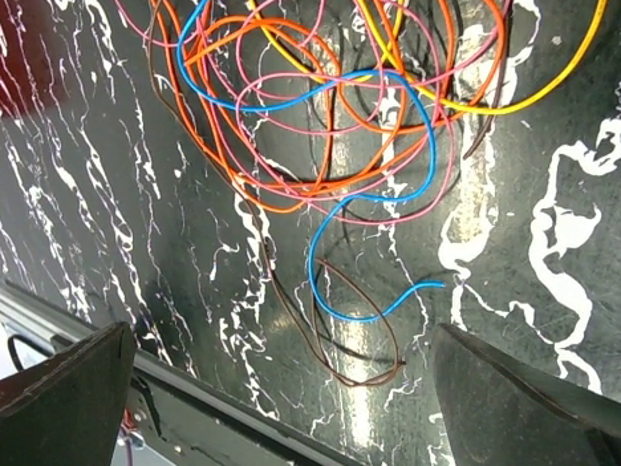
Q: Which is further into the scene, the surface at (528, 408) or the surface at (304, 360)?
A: The surface at (304, 360)
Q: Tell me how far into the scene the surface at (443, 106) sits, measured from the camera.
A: 21.2 centimeters
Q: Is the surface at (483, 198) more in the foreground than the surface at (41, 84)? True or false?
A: True
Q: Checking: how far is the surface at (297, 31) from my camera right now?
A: 23.8 centimeters
